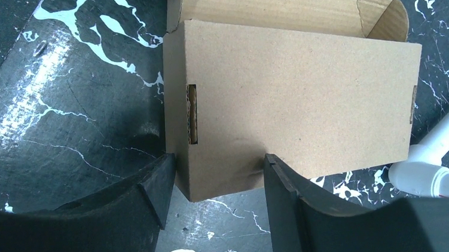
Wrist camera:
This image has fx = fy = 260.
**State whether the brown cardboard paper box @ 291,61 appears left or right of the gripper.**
right

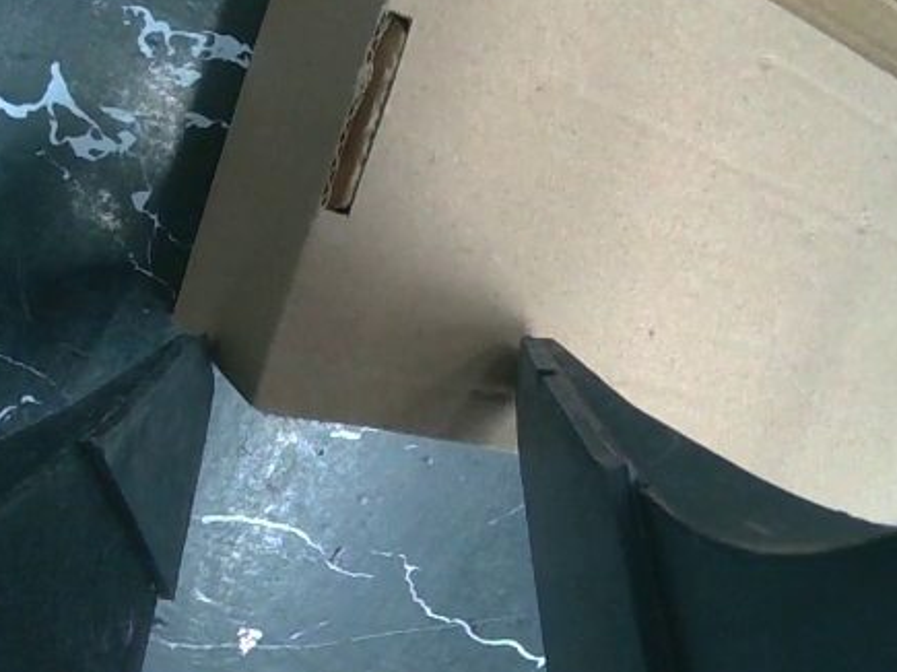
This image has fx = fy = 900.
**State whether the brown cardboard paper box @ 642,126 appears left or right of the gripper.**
right

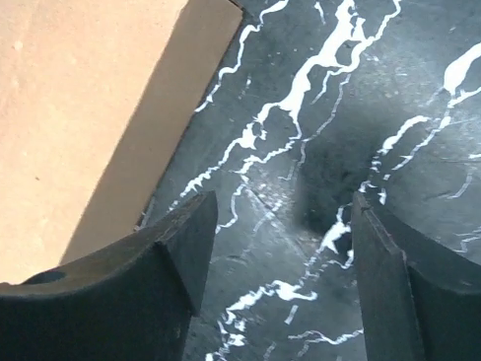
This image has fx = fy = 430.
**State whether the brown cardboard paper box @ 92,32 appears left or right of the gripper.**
left

